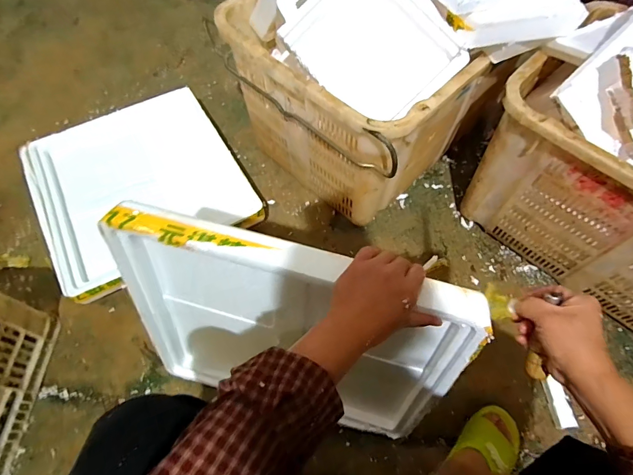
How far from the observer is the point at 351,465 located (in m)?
0.657

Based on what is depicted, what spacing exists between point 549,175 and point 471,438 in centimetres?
49.3

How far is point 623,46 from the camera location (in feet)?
1.806

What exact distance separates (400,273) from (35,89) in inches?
50.40

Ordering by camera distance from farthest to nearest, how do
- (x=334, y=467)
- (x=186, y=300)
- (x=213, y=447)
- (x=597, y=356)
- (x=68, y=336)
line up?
(x=68, y=336)
(x=334, y=467)
(x=186, y=300)
(x=597, y=356)
(x=213, y=447)

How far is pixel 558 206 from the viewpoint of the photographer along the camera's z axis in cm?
69.7

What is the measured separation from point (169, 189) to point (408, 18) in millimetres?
633

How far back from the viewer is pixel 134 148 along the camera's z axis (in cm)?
97.2

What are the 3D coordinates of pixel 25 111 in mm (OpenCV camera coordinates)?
(-813, -354, 1082)

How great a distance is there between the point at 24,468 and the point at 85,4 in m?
1.475

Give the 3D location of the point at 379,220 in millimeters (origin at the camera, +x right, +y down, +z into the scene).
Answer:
(161, -41, 919)

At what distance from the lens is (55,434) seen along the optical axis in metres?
0.691

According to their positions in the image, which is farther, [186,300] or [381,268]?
[186,300]

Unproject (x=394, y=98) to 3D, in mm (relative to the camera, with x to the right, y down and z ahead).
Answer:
(137, -239, 632)

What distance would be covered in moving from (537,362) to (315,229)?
1.973ft

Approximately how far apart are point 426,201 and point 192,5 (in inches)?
44.68

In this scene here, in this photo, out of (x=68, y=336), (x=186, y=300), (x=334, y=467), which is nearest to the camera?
(x=186, y=300)

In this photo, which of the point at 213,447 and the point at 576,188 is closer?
the point at 213,447

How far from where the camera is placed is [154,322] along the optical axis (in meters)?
0.605

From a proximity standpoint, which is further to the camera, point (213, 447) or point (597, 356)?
point (597, 356)

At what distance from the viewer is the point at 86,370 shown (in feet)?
2.434

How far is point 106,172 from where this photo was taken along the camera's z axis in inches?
36.35

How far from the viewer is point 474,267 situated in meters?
0.862
